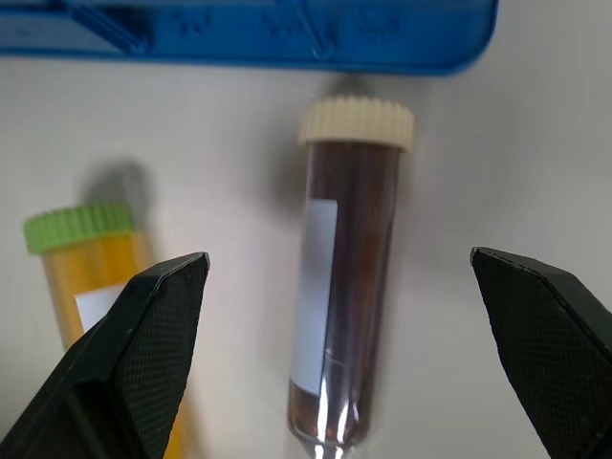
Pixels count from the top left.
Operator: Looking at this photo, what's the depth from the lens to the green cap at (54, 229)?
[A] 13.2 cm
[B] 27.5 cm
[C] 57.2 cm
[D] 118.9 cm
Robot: [A] 13.2 cm
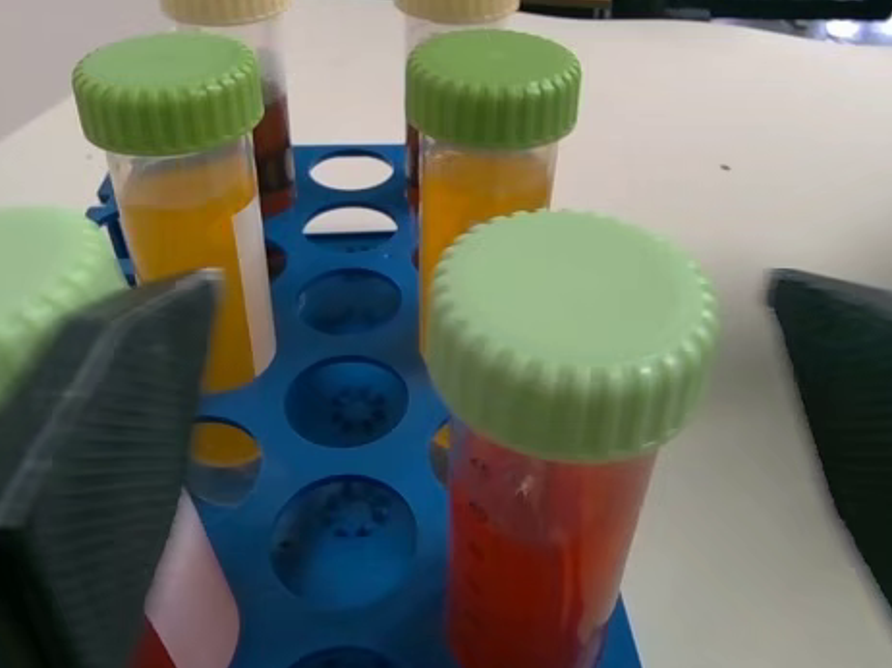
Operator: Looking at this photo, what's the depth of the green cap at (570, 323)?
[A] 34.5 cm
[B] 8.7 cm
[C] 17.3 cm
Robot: [B] 8.7 cm
